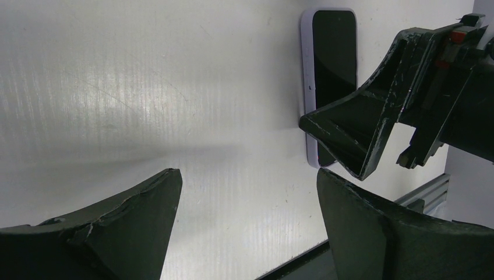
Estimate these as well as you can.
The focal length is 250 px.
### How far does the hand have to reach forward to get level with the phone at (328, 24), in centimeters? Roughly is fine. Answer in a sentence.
Only counting the approach direction, the phone at (328, 24) is forward of the fingertip plane by 14 centimeters.

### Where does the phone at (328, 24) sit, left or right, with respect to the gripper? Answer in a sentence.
The phone at (328, 24) is positioned to the gripper's right.

